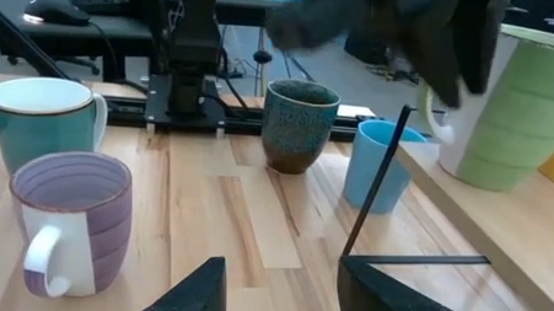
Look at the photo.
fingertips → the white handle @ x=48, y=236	0.221 m
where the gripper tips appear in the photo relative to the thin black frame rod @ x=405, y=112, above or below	below
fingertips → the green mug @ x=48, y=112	0.326 m
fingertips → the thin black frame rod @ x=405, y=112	0.275 m
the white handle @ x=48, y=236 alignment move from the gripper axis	left: 0.149 m; down: 0.062 m
